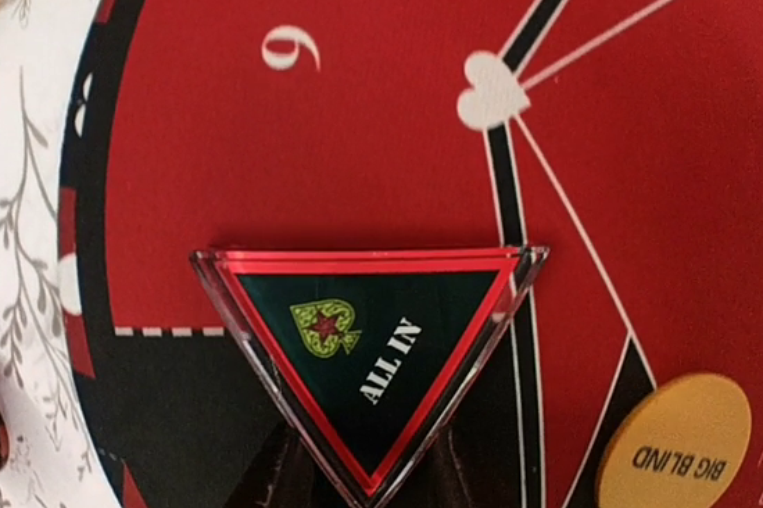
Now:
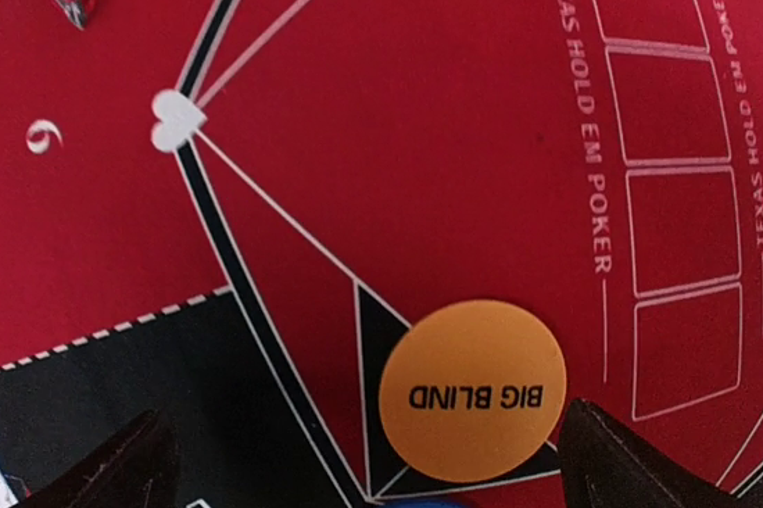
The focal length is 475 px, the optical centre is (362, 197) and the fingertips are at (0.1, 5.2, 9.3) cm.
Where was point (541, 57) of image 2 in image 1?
out of view
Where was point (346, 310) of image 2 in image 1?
[611, 358]
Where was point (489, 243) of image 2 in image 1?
[736, 322]
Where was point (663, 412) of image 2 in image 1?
out of view
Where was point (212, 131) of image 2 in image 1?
[534, 121]
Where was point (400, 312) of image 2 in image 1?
[653, 372]
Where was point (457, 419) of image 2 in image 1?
[659, 481]
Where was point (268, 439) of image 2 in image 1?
[480, 476]
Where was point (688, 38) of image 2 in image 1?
out of view
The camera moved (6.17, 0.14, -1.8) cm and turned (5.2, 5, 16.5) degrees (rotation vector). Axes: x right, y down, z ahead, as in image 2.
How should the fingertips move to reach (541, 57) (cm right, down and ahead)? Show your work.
Same point in image 1: out of view, so can't triangulate
Depth ≈ 12.1 cm
Right of the camera ≈ 5.0 cm
Down from the camera ≈ -3.9 cm
From the fingertips = (right, down, depth) − fingertips = (5.0, -3.9, 12.1) − (0.1, 5.2, 9.3) = (4.9, -9.1, 2.8) cm
Between the fingers? no
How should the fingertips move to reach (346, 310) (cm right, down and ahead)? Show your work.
Same point in image 1: (611, 358)
Lens distortion: too large to triangulate
Depth ≈ 11.3 cm
Right of the camera = (x − centre x) × depth ÷ focal length = (346 − 362) × 11.3 ÷ 475 = -0.4 cm
Down from the camera = (y − centre y) × depth ÷ focal length = (310 − 197) × 11.3 ÷ 475 = 2.7 cm
From the fingertips = (right, down, depth) − fingertips = (-0.4, 2.7, 11.3) − (0.1, 5.2, 9.3) = (-0.5, -2.5, 2.0) cm
Between the fingers? no
